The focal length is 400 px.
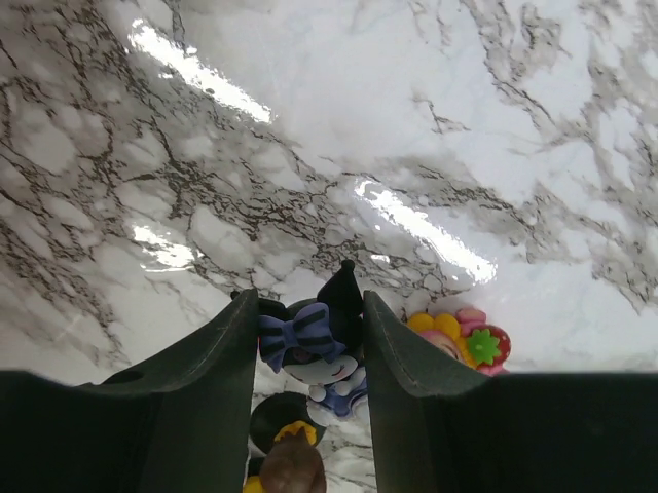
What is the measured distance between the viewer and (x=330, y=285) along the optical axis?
145mm

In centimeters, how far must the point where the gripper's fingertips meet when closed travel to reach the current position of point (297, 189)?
7.9

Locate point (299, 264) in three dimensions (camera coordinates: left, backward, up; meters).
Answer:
(0.017, -0.219, -0.007)

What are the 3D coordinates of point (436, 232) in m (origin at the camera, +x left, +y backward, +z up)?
(-0.058, -0.224, 0.010)

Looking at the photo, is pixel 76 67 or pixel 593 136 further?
pixel 593 136

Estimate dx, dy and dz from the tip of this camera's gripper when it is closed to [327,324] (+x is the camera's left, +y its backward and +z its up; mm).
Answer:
(-5, 14, -6)

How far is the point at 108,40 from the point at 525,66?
203 millimetres

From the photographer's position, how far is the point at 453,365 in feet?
0.26

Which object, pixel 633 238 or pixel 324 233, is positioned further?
pixel 633 238

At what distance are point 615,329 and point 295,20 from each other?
10.35 inches

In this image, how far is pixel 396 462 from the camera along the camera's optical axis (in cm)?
7.1

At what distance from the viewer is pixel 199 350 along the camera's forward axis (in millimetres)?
89

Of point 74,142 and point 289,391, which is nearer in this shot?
point 74,142

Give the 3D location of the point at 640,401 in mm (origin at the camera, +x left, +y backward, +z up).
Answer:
(-25, -32, -12)

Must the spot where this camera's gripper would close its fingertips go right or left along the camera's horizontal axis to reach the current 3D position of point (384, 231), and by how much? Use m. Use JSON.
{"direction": "right", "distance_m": 0.035}

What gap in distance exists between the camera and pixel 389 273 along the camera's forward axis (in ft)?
0.74

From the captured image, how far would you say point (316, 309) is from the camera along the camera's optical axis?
0.444 feet

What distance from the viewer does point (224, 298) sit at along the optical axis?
220mm

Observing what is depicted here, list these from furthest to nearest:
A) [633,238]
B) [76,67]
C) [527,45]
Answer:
[633,238], [527,45], [76,67]

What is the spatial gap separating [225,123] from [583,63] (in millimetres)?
187

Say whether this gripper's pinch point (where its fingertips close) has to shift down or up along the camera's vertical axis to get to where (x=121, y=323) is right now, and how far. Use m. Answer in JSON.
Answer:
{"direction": "down", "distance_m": 0.020}

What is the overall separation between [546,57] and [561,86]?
1.8 centimetres

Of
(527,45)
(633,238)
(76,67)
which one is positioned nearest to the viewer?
(76,67)

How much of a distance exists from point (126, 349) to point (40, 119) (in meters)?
0.12

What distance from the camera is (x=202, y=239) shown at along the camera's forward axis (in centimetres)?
21.0

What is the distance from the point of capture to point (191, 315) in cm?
22.0

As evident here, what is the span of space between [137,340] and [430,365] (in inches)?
7.53
